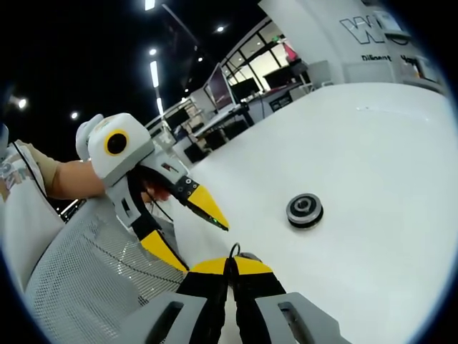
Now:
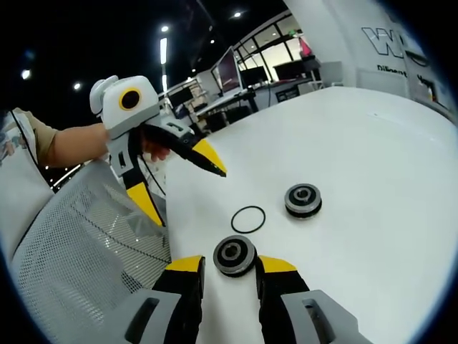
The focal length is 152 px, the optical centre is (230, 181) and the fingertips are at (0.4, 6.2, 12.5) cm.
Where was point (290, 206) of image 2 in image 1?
[292, 218]
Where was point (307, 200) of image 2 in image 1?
[308, 210]
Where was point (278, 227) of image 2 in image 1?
[282, 240]
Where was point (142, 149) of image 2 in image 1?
[145, 186]
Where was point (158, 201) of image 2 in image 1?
[166, 227]
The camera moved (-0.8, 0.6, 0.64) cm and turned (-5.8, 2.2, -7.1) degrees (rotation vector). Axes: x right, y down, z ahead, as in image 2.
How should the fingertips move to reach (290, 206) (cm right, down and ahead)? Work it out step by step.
In image 1: (292, 218)
Lens distortion: small
Corrected for the turn = (292, 218) rotated by (5.8, -2.2, 7.1) degrees = (280, 208)
Disparity in x = 280 - 290 = -10 px
Pixels from centre = 280 - 230 = 50 px
Depth = (focal length · move right - pixels from centre · move ahead) / disparity = (152 · (-0.8) - 50 · 0.64) / (-10) = (-121.6 - 32) / (-10) = -153.6 / (-10) = 15.4 cm
Right of the camera ≈ 6.4 cm
Down from the camera ≈ 2.6 cm
Offset = (right, down, depth) - fingertips = (6.4, 2.6, 15.4) - (0.4, 6.2, 12.5) = (6.0, -3.6, 2.9) cm
Would the fingertips close on that exact spot? no
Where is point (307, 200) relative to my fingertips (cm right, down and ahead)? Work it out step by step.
In image 1: (308, 210)
Lens distortion: noticeable, but triangulation still works here
Corrected for the turn = (308, 210) rotated by (5.8, -2.2, 7.1) degrees = (296, 203)
Disparity in x = 296 - 307 = -11 px
Pixels from centre = 296 - 230 = 66 px
Depth = (focal length · move right - pixels from centre · move ahead) / disparity = (152 · (-0.8) - 66 · 0.64) / (-11) = (-121.6 - 42.24) / (-11) = -163.84 / (-11) = 14.9 cm
Right of the camera ≈ 8.3 cm
Down from the camera ≈ 2.0 cm
Offset = (right, down, depth) - fingertips = (8.3, 2.0, 14.9) - (0.4, 6.2, 12.5) = (7.9, -4.2, 2.4) cm
Would the fingertips close on that exact spot? no
